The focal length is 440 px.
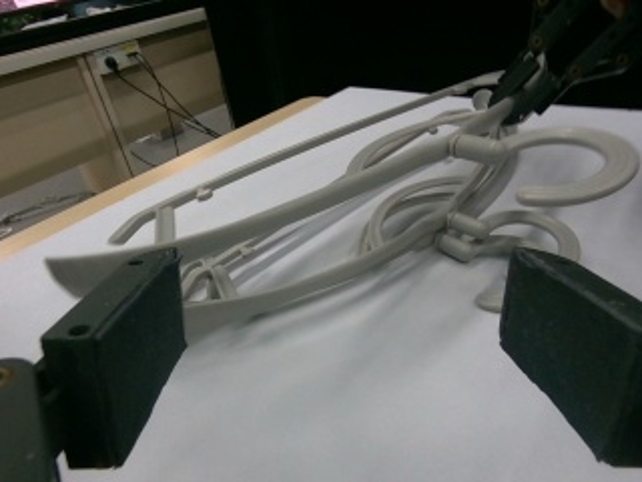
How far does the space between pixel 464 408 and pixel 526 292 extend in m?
0.141

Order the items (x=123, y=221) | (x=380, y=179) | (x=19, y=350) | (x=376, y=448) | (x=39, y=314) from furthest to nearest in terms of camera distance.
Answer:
(x=123, y=221), (x=39, y=314), (x=19, y=350), (x=380, y=179), (x=376, y=448)

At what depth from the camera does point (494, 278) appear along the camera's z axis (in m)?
0.286

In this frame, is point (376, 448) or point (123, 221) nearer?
point (376, 448)

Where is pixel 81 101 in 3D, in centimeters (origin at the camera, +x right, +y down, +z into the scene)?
(-84.2, -48.9, 149.4)

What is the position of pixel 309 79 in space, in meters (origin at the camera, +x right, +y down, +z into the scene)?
(-0.038, -0.542, 1.457)

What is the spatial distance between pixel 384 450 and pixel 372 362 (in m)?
0.052

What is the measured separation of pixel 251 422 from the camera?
0.727ft

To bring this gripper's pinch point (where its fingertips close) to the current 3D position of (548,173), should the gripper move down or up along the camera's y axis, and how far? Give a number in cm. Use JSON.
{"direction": "up", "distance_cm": 6.6}

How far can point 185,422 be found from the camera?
0.227 metres

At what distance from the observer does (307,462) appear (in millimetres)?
200

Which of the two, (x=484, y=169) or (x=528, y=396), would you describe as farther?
(x=484, y=169)

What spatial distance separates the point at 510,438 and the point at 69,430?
7.50 inches

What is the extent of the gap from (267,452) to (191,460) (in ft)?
0.123

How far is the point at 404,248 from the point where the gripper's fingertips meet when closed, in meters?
0.198

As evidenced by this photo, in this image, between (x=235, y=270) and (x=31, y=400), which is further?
(x=235, y=270)

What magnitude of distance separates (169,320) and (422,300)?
21.2cm

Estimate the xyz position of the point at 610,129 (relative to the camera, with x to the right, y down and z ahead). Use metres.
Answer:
(0.288, -0.111, 0.436)

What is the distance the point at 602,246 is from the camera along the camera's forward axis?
29.7 centimetres

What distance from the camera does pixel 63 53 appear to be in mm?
1386

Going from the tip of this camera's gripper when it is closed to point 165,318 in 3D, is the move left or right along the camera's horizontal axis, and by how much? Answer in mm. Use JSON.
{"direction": "left", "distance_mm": 38}

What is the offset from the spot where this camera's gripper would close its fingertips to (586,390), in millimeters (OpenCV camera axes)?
(41, 19, -36)

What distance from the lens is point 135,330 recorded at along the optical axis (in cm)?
7.5

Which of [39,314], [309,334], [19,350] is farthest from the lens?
[39,314]

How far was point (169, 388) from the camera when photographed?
9.69 inches

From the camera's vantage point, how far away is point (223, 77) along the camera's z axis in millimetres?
1474

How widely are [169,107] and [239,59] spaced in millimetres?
429
